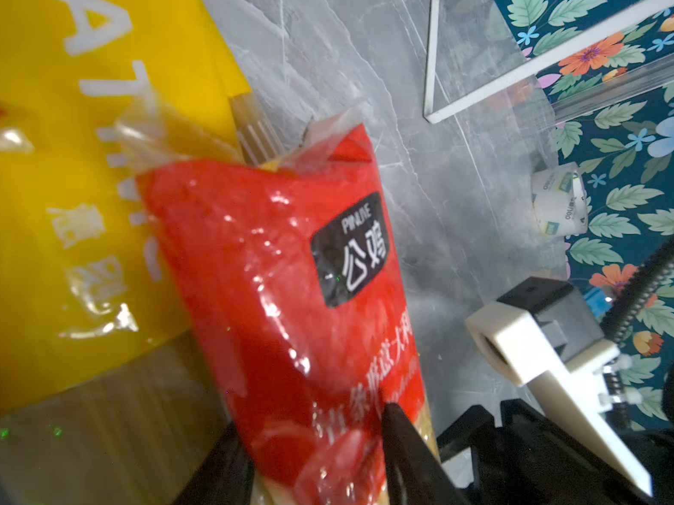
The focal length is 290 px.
Find the distance between pixel (655, 147) and the camera. (Unit: inches) Just the number.
Answer: 22.1
am i right that pixel (593, 140) is further from camera than the red-ended packet at (276, 263)
Return a boolean.
Answer: true
Checking: how far is pixel (102, 87) from my camera right now? (Unit: inches) Just the number.
Answer: 2.6
depth from camera for pixel (129, 425)
(Unit: inches) Just the number.
Answer: 2.9
From the camera's point of view, is pixel (160, 483) more than 2 inches away? Return a boolean.
Answer: true
